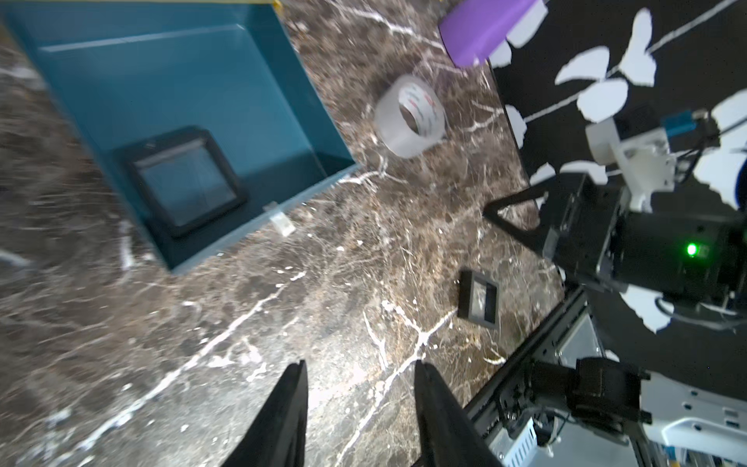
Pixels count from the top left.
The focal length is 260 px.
7.8 cm wide hole, the tape roll pass or not

No

